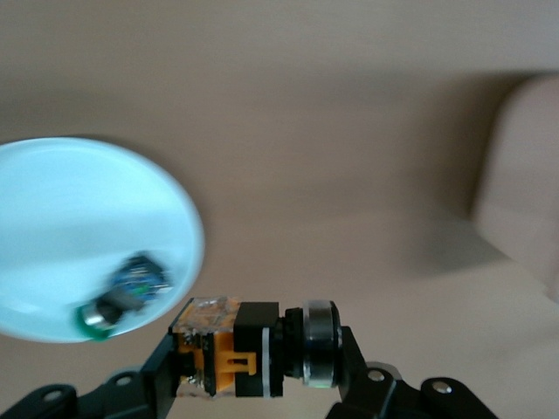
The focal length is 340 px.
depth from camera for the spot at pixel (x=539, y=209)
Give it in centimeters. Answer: 31.4
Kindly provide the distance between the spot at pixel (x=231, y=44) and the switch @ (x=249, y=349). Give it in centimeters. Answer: 22.4
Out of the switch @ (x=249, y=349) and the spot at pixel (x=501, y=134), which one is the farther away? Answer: spot at pixel (x=501, y=134)
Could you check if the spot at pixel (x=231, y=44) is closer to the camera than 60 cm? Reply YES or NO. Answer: YES
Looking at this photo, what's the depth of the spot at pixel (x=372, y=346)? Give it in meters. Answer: 0.478
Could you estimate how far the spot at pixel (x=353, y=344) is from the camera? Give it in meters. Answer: 0.137
